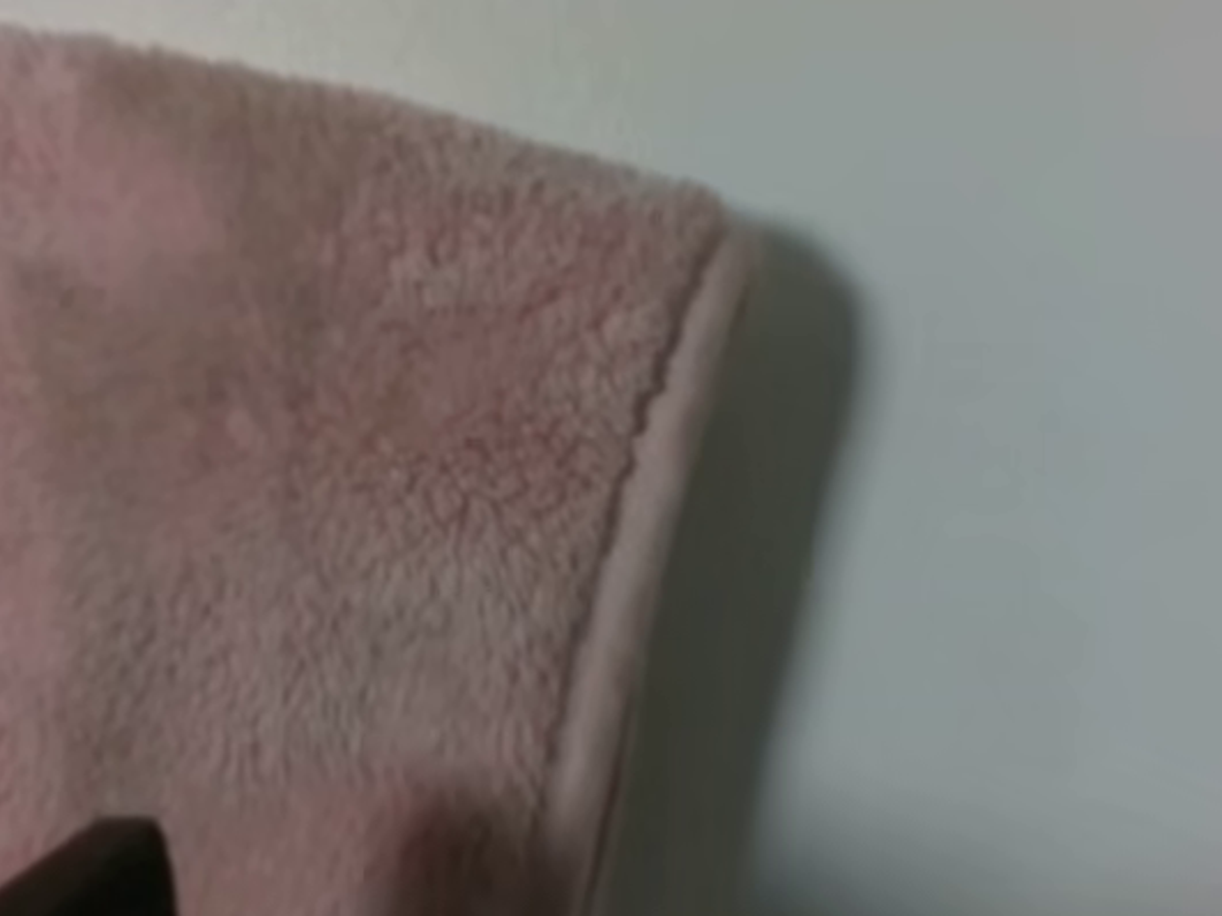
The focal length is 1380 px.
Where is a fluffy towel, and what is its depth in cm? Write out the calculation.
Location: (318, 380)
Endpoints: (181, 895), (344, 89)
Apparent size = sqrt((344 - 181)^2 + (895 - 89)^2) = 822 px
Physical size: about 8.9 cm
Depth = focal length * physical size / apparent size = 1380 * 8.9 / 822 = 14.9 cm
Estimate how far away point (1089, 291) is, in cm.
15.8
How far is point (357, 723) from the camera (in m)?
0.14
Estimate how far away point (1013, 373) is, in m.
0.16
